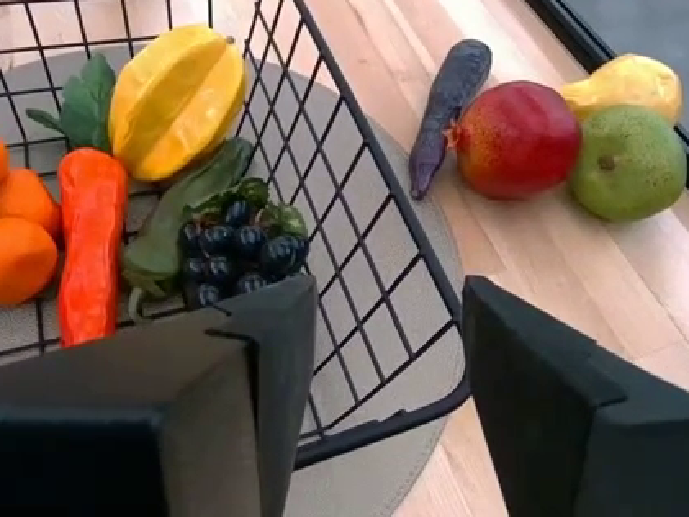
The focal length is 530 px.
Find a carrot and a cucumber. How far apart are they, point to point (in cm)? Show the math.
Carrot: at (89, 239), depth ≈ 27.4 cm
Cucumber: at (187, 206), depth ≈ 27.6 cm
Gap in the image plane ≈ 5.3 cm
Depth gap = 27.6 − 27.4 = 0.2 cm
Total distance = √(gap in the image plane² + depth gap²) = √(5.3² + 0.2²) = 5.3 cm
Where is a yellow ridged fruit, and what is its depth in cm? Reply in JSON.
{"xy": [180, 97], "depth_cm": 29.7}
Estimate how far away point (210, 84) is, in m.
0.302
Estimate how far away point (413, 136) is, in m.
0.402
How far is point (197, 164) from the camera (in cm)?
31.5
